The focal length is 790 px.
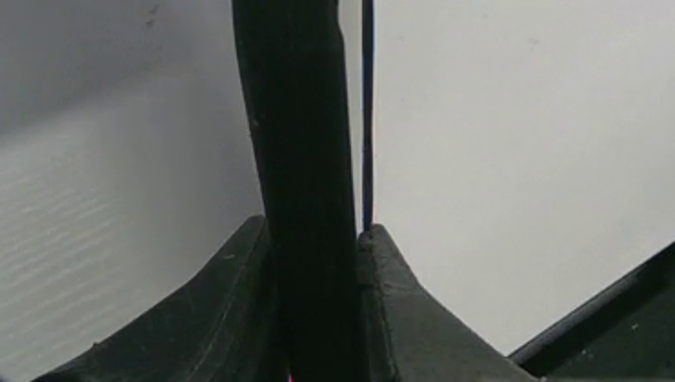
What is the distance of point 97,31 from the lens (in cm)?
18.0

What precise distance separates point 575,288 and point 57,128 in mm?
230

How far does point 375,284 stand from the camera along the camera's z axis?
107 millimetres

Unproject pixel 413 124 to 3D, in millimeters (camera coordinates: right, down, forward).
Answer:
(24, -21, 243)

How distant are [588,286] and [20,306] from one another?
232mm

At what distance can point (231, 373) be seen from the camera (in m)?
0.083

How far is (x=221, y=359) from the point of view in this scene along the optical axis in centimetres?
8.4

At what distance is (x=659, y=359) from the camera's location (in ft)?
1.302

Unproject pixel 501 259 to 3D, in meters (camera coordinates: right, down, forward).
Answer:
(0.061, 0.025, 0.297)

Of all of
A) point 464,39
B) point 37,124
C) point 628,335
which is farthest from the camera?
point 628,335

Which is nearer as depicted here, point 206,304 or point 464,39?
point 206,304

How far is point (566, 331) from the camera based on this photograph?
1.136ft

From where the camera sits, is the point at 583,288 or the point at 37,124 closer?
the point at 37,124

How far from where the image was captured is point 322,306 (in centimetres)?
11.1

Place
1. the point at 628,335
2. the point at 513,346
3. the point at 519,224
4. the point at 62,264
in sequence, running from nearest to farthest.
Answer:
the point at 62,264 → the point at 519,224 → the point at 513,346 → the point at 628,335

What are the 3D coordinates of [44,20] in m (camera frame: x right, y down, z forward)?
(-0.065, -0.038, 0.173)

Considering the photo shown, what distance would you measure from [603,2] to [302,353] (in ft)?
0.647

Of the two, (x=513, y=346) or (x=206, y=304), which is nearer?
(x=206, y=304)

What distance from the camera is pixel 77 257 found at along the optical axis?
0.672 ft

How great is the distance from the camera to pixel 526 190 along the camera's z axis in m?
0.287

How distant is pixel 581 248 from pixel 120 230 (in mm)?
194

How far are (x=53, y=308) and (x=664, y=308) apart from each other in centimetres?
28.8
